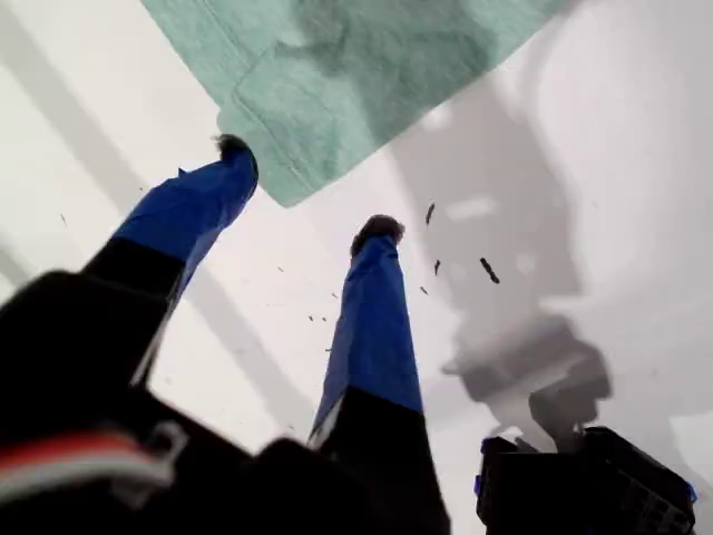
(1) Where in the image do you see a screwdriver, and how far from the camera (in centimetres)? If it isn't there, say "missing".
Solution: missing
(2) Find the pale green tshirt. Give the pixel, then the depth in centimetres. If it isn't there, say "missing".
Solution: 368,77, 22 cm
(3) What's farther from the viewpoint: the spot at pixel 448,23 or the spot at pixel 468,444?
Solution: the spot at pixel 468,444
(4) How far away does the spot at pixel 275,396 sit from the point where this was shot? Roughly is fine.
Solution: Somewhere near 38 cm.
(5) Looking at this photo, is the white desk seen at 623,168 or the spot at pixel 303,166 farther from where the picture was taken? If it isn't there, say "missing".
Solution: The spot at pixel 303,166 is further away.
